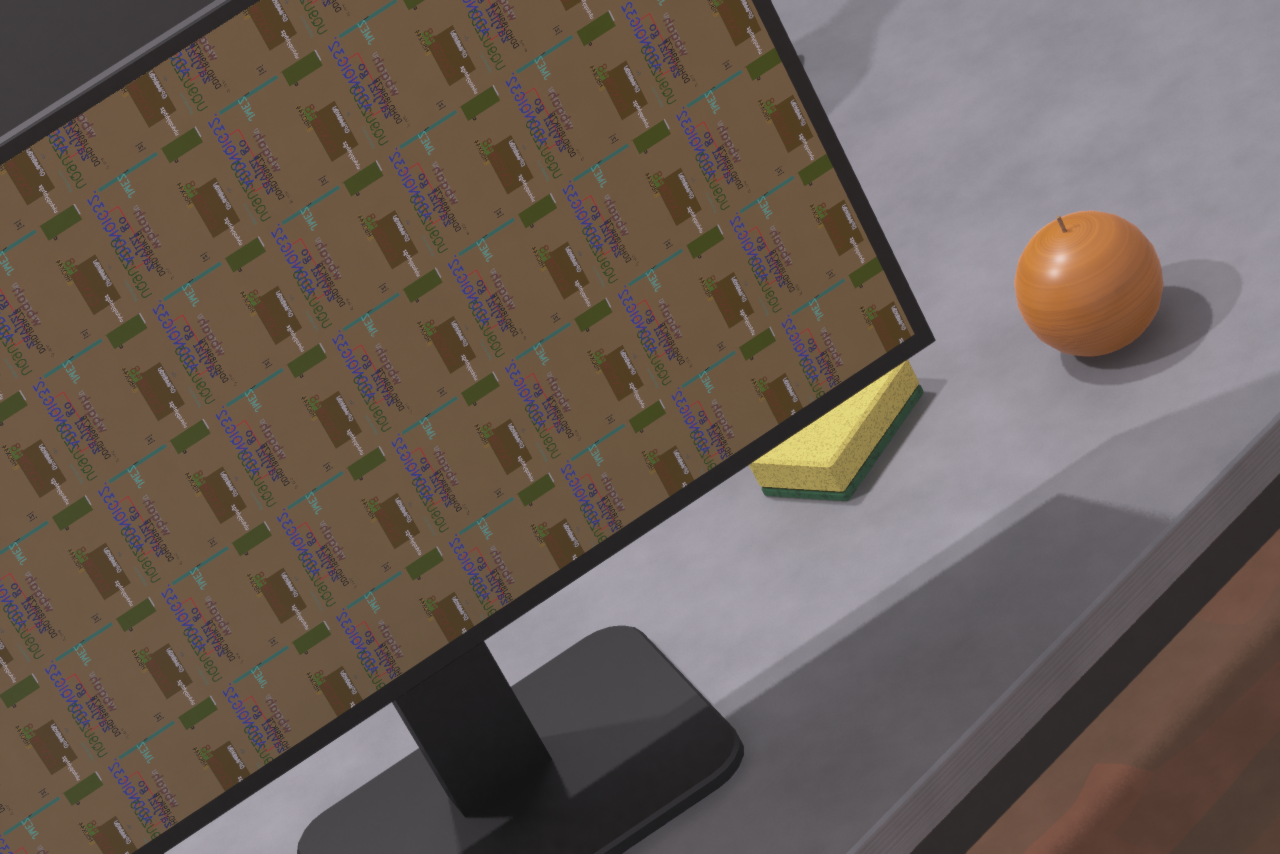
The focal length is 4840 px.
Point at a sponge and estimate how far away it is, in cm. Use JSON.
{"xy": [840, 442], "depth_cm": 262.1}
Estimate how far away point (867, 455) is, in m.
2.635
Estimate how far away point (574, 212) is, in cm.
240.3
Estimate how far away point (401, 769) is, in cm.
258.7
